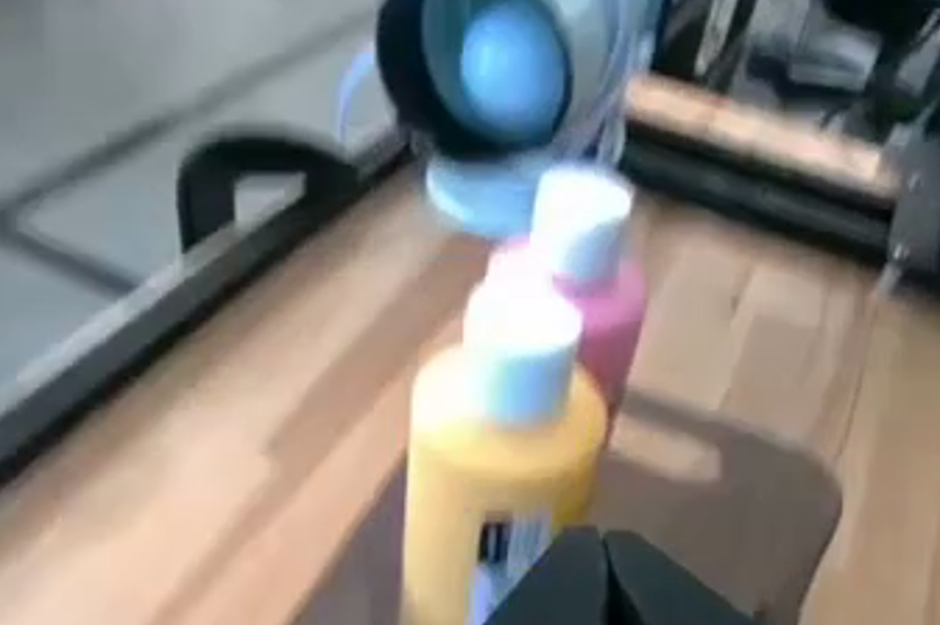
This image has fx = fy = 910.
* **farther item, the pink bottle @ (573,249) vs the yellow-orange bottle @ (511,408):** pink bottle
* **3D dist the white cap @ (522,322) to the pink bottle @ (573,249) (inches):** 2
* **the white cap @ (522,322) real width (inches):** 1
